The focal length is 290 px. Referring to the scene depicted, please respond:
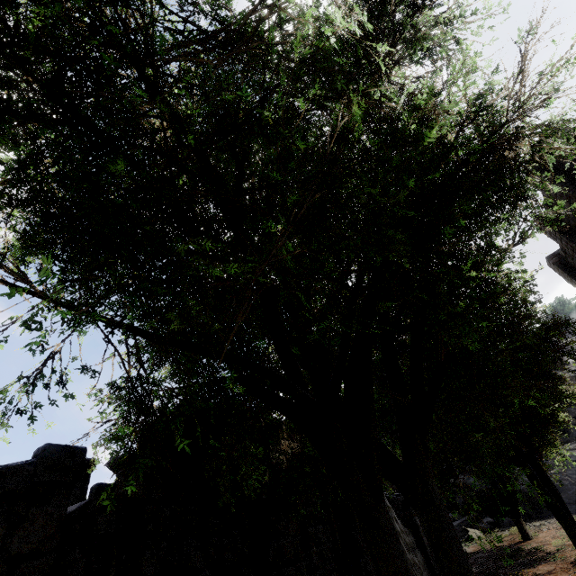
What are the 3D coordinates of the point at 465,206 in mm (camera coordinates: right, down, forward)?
(2453, -1124, 3975)

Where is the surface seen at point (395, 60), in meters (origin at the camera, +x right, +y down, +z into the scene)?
(1.46, -3.09, 3.91)

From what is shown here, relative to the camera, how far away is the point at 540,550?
1311 cm

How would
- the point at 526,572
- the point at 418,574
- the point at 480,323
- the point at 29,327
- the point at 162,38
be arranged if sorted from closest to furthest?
the point at 29,327, the point at 162,38, the point at 480,323, the point at 526,572, the point at 418,574

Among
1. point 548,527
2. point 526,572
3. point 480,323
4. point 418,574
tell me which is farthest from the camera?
point 548,527

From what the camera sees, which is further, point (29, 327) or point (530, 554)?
point (530, 554)

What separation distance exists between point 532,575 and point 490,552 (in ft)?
17.3

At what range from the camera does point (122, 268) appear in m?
2.56

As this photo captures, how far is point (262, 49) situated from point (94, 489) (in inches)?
236

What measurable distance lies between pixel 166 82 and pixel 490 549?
23949mm

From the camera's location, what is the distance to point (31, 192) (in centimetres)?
271

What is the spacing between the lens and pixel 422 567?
13.6 meters

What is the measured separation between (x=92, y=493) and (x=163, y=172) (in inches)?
187

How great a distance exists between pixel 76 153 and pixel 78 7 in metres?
0.94

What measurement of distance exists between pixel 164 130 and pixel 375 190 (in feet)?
6.55

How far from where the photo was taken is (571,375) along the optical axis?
25312 millimetres

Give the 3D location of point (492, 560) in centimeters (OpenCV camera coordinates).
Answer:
(961, 1278, 1352)

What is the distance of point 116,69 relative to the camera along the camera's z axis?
232 cm

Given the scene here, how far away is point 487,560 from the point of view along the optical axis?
46.4 feet

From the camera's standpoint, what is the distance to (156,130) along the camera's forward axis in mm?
2441

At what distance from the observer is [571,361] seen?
27.0 m

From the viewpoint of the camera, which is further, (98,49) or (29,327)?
(98,49)
